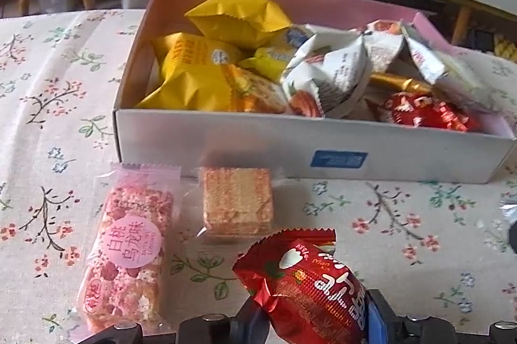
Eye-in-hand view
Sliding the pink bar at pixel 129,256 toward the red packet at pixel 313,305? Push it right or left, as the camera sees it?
right

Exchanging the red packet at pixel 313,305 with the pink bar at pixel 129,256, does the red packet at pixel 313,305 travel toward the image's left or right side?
left

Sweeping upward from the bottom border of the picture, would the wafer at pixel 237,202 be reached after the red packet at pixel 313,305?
yes

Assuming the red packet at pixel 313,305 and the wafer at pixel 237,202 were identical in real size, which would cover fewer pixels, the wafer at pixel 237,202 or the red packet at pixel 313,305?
the wafer

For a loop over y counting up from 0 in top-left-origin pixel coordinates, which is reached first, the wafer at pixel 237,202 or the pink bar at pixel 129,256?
the wafer

